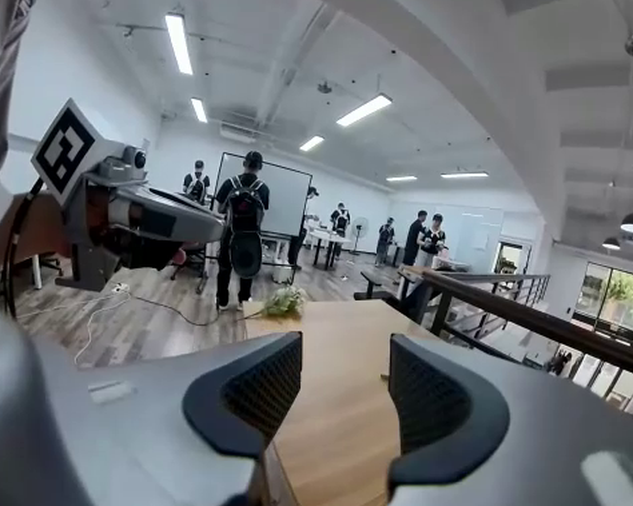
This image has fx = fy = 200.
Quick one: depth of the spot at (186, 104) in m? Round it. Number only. 4.1
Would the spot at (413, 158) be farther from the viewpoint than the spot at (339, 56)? yes
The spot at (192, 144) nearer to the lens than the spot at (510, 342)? no
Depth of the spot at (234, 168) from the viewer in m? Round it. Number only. 2.4
